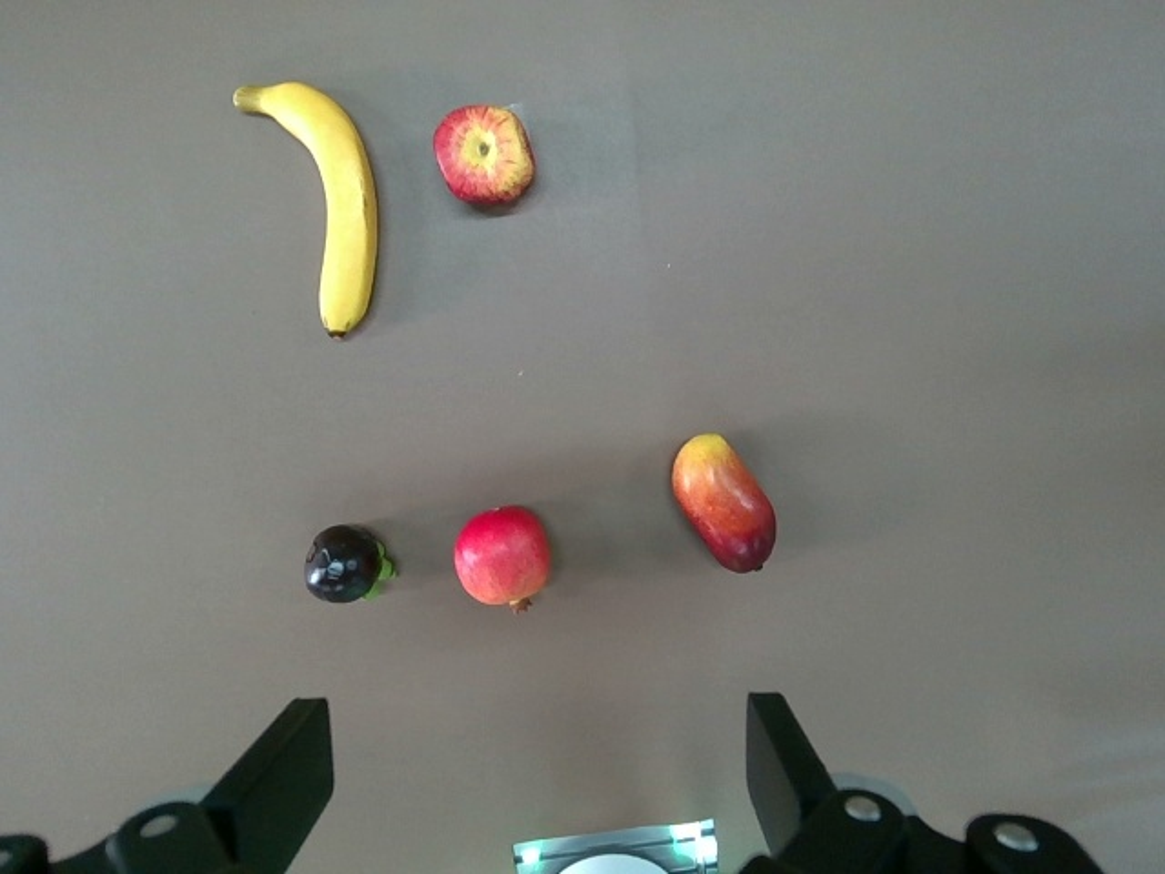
(1) After a pan to centre the banana that goes twice as far as needed, on which side of centre does the banana end up, left or right?
Solution: Right
(2) Suppose the apple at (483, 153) stays put and the reddish-yellow fruit at (721, 499) is blown away from it. Would the reddish-yellow fruit at (721, 499) drift to the right in the photo?
Solution: Yes
(3) Suppose the banana is rotated so it points at the reddish-yellow fruit at (721, 499). Does it then point right or left in the camera's view?
Solution: Right
